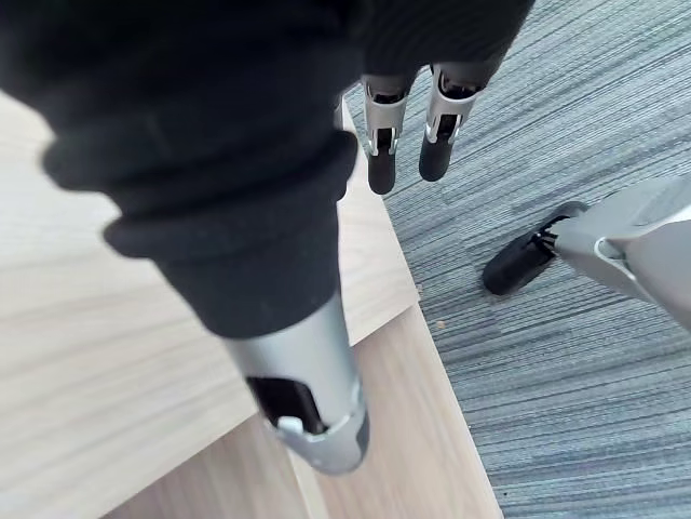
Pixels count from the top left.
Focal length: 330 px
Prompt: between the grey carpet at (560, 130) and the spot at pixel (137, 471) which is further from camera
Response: I'd go with the grey carpet at (560, 130).

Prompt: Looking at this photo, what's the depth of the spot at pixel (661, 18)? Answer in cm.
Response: 45.9 centimetres.

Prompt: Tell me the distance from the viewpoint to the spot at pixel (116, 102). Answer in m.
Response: 0.039 metres, roughly.

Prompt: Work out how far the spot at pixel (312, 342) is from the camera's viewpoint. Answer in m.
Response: The spot at pixel (312, 342) sits about 0.060 metres away.

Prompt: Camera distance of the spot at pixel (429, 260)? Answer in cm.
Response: The depth is 63.5 centimetres.

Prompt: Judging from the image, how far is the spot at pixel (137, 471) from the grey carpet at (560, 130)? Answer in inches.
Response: Approximately 26.3 inches.

